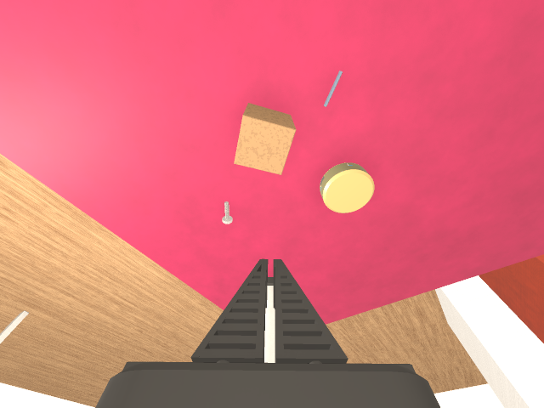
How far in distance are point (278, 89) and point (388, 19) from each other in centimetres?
15.2

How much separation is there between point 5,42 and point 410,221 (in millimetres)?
677

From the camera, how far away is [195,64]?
28.6 centimetres

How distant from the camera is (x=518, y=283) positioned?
96.6 centimetres

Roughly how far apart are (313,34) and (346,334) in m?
2.419

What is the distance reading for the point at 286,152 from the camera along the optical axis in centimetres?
27.2

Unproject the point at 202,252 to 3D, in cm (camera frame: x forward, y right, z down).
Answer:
(48.3, -15.4, 10.9)

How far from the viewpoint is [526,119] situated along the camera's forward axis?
13.02 inches

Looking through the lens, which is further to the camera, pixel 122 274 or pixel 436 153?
pixel 122 274

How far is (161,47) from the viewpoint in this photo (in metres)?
0.275

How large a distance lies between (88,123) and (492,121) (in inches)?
24.08

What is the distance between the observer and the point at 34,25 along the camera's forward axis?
26.2 cm

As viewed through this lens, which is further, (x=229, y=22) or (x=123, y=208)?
(x=123, y=208)

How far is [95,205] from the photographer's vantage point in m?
0.408

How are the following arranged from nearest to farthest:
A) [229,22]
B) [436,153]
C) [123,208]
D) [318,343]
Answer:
[318,343]
[229,22]
[436,153]
[123,208]

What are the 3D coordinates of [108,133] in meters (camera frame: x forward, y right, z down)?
(0.335, -0.252, -0.108)

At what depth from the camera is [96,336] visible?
6.692 feet
